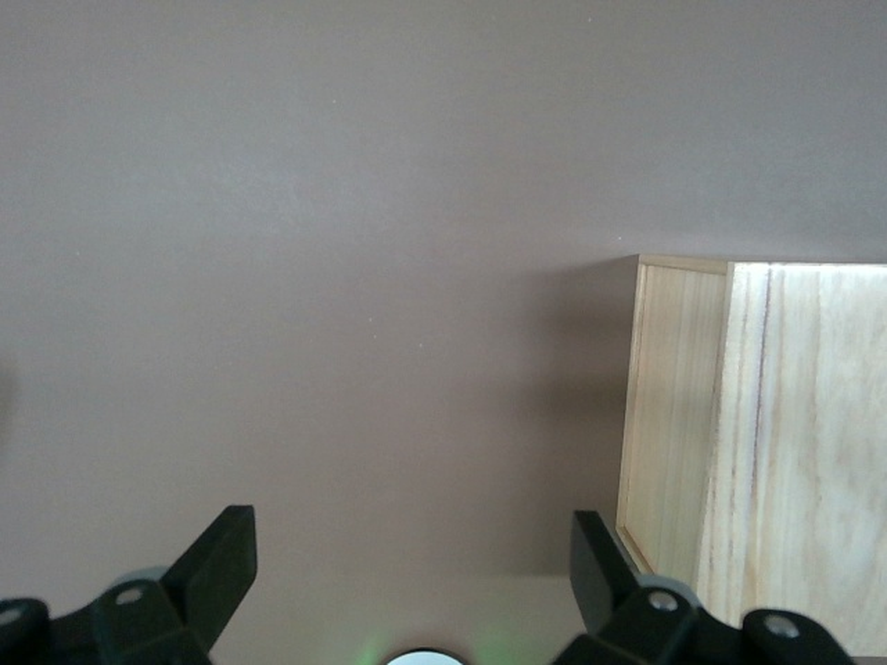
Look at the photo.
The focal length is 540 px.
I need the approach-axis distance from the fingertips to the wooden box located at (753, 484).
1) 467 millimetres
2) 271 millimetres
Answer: 2
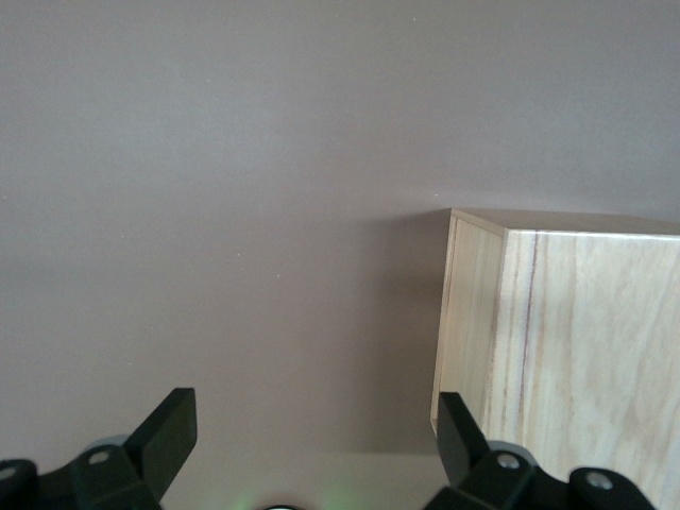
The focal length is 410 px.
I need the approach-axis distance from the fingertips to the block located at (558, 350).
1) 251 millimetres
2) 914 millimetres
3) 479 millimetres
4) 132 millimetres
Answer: 1
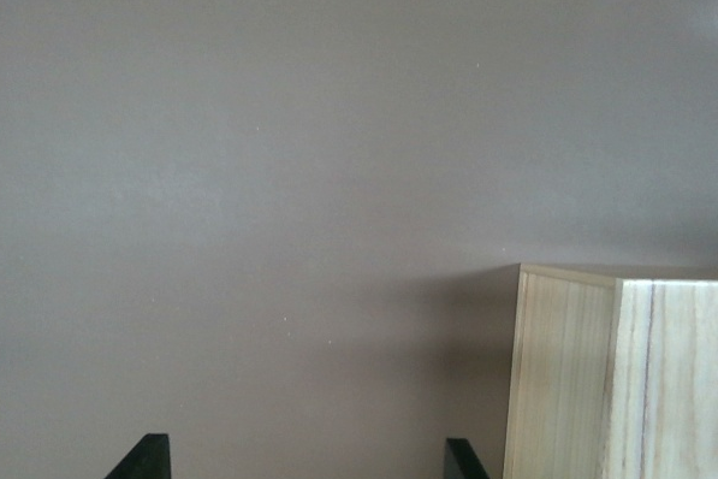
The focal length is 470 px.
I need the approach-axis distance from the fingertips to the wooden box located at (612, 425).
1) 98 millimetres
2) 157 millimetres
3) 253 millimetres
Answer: 3
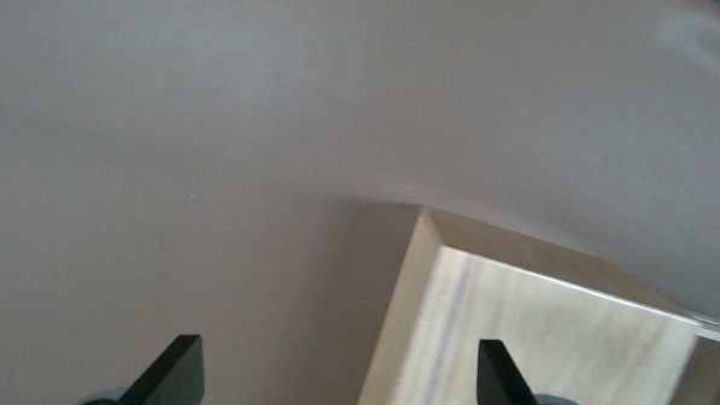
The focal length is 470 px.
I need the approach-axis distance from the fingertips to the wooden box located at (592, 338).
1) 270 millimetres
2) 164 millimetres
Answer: 1
